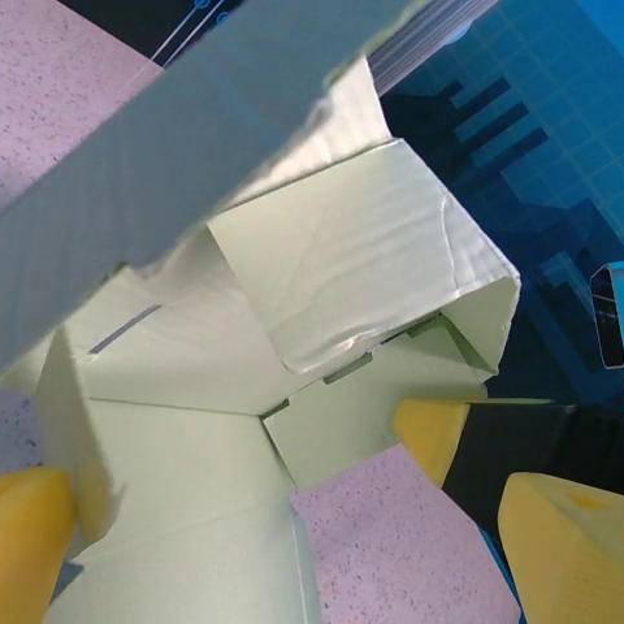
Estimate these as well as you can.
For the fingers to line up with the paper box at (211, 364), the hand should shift 0.025 m to the left.
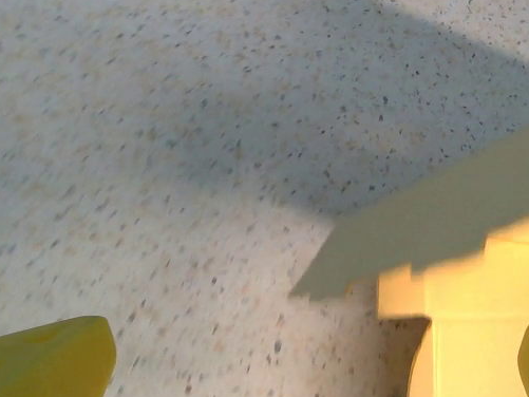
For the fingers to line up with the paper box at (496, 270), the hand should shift 0.088 m to the right.
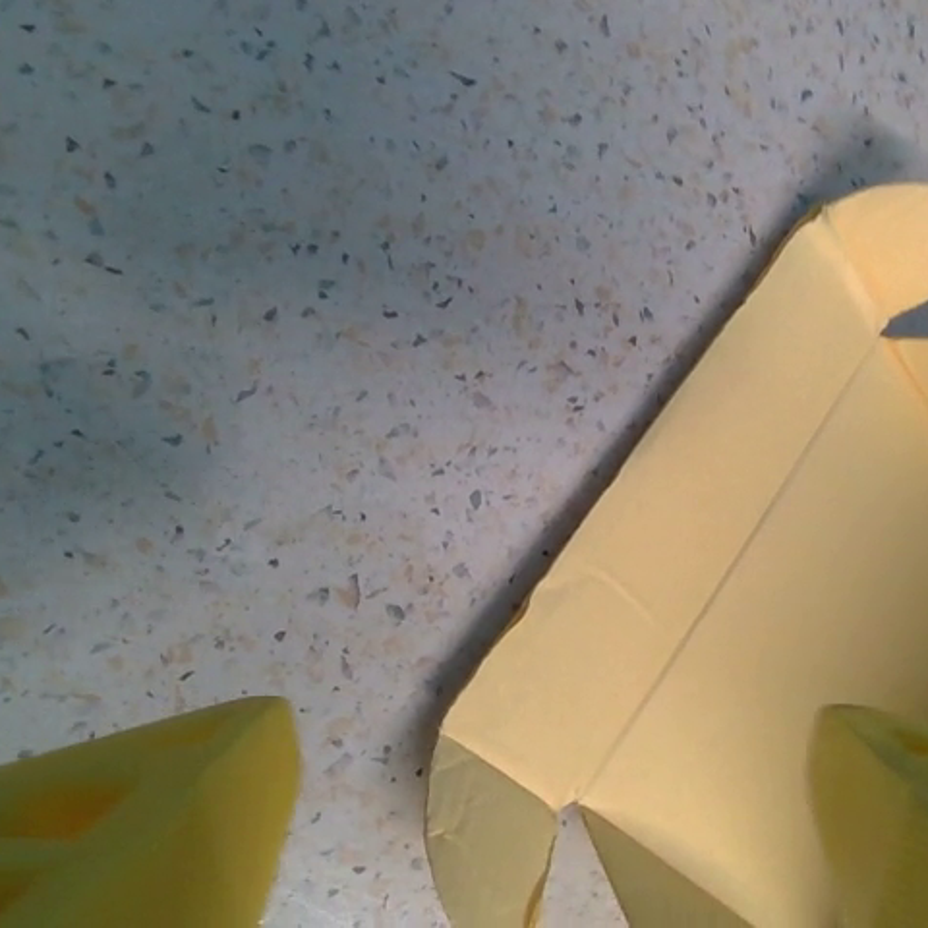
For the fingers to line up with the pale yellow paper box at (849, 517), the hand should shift 0.077 m to the right.
